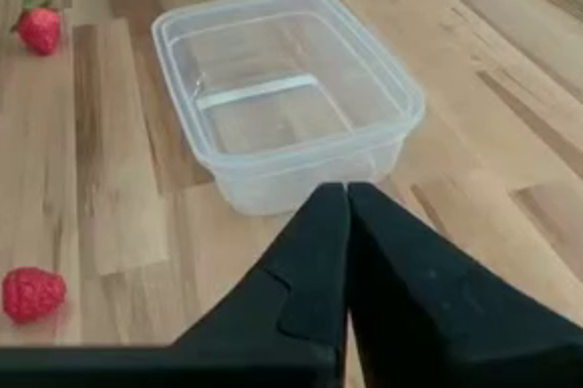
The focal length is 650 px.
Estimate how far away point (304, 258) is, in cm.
7.6
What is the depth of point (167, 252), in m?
0.33
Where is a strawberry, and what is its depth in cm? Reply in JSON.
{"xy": [33, 288], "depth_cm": 29.2}
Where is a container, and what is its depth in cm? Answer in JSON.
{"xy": [298, 97], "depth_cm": 43.6}
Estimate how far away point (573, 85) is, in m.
0.43
